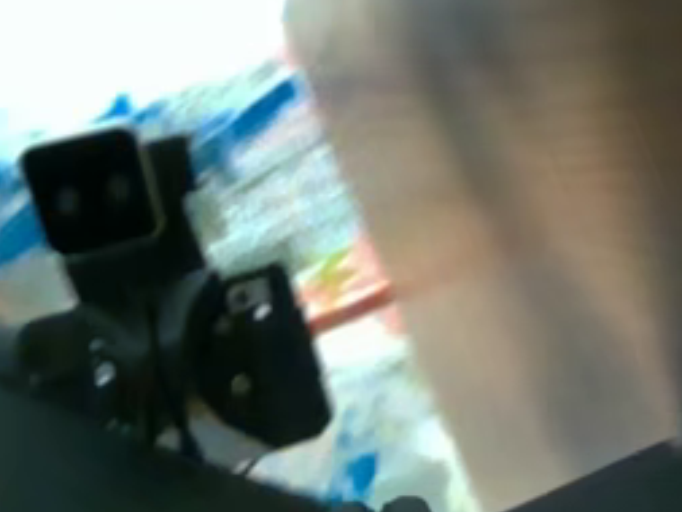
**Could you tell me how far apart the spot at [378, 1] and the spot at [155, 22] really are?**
64.7 centimetres

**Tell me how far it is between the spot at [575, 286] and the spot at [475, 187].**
9.7 centimetres

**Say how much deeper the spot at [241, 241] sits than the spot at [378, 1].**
78.5 centimetres

